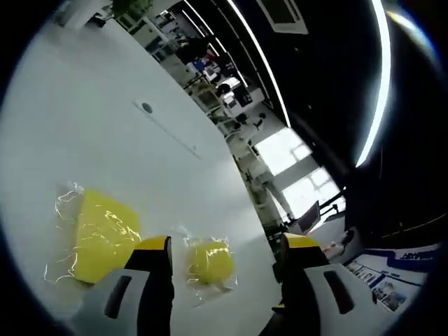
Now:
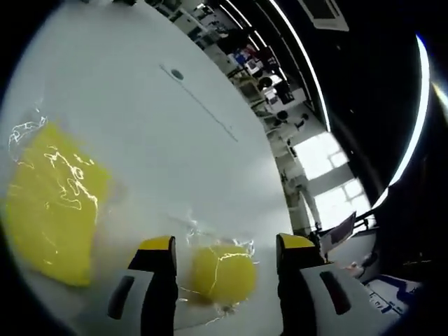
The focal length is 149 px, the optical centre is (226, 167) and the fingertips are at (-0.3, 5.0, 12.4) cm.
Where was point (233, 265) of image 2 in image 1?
[218, 258]
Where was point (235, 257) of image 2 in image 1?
[219, 251]
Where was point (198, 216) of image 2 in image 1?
[186, 225]
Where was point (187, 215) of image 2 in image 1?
[179, 226]
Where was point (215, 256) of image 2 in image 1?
[204, 250]
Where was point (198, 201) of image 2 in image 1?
[184, 215]
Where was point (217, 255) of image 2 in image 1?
[205, 249]
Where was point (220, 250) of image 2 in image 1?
[205, 247]
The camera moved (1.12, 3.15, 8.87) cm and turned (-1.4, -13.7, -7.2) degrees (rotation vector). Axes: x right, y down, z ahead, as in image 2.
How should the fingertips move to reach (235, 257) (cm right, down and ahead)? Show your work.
Match in image 1: (219, 251)
Lens distortion: too large to triangulate
Depth by eye: about 14.7 cm
Right of the camera: about 1.0 cm
Down from the camera: about 10.2 cm
Offset = (right, down, depth) - fingertips = (1.0, 10.2, 14.7) - (-0.3, 5.0, 12.4) = (1.3, 5.2, 2.3) cm
Between the fingers? no
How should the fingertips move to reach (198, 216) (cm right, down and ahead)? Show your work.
Match in image 1: (186, 225)
Lens distortion: too large to triangulate
Depth by eye: about 18.7 cm
Right of the camera: about -3.7 cm
Down from the camera: about 6.4 cm
Offset = (right, down, depth) - fingertips = (-3.7, 6.4, 18.7) - (-0.3, 5.0, 12.4) = (-3.4, 1.4, 6.3) cm
Between the fingers? no
